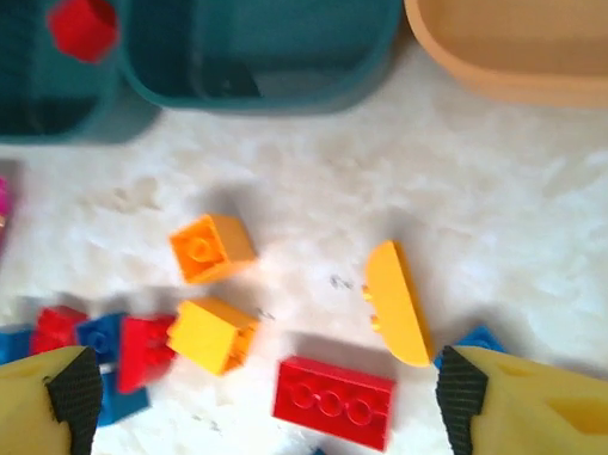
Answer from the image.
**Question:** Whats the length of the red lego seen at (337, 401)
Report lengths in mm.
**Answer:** Probably 63 millimetres.

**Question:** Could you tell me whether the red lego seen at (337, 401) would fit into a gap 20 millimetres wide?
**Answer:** nope

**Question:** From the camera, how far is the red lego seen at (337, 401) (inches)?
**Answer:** It's about 10.0 inches away.

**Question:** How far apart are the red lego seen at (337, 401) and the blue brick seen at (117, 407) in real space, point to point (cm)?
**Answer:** Roughly 14.2 centimetres in a straight line.

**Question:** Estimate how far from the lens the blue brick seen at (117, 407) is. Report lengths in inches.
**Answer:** Its depth is about 11.7 inches.

